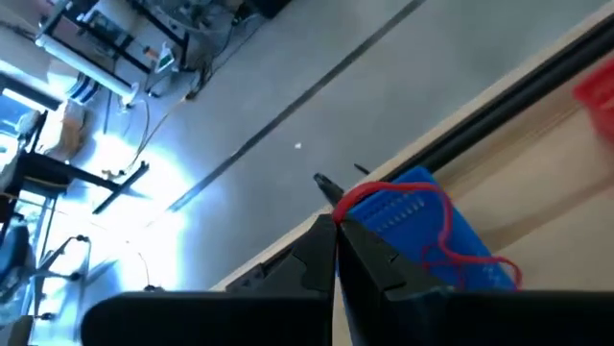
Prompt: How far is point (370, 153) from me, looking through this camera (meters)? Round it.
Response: approximately 1.45 m

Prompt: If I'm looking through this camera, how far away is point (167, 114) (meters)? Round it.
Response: approximately 2.91 m

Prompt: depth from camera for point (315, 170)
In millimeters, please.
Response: approximately 1602 mm

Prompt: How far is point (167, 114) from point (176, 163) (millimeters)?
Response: approximately 725 mm

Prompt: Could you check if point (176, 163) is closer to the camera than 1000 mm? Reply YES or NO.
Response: NO

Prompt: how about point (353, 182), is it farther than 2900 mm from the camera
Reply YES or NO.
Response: NO

